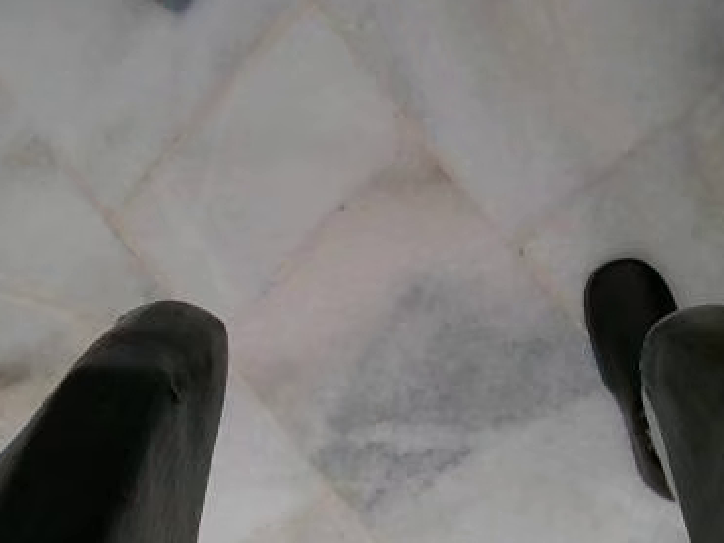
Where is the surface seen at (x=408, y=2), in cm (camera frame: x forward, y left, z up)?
(64.9, -3.8, 21.7)

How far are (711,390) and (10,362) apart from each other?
739 mm

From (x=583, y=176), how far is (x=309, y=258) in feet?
0.761

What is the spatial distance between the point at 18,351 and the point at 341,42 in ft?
1.302

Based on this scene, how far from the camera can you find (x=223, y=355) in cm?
9.9

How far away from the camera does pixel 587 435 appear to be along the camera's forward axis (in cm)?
63.7

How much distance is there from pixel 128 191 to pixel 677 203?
0.456 m

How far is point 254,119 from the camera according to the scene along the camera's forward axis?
2.210 feet

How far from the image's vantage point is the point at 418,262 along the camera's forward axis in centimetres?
65.5

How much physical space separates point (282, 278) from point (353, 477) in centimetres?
17.8

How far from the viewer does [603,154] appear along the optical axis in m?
0.629

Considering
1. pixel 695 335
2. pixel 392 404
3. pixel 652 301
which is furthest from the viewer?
pixel 392 404

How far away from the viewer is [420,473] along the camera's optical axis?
66.1cm

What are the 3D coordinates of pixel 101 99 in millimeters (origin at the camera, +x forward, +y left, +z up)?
(697, 224, 148)

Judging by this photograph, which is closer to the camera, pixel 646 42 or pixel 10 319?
pixel 646 42

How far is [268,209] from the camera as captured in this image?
675 mm

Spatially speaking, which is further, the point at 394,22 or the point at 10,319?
the point at 10,319

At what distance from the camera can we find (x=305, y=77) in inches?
26.16

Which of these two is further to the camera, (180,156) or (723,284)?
(180,156)

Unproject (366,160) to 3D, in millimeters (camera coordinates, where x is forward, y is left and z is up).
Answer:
(659, -5, 90)

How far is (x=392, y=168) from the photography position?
2.151 feet

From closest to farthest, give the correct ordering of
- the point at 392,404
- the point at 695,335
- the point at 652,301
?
the point at 695,335 → the point at 652,301 → the point at 392,404

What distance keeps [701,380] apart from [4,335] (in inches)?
28.97
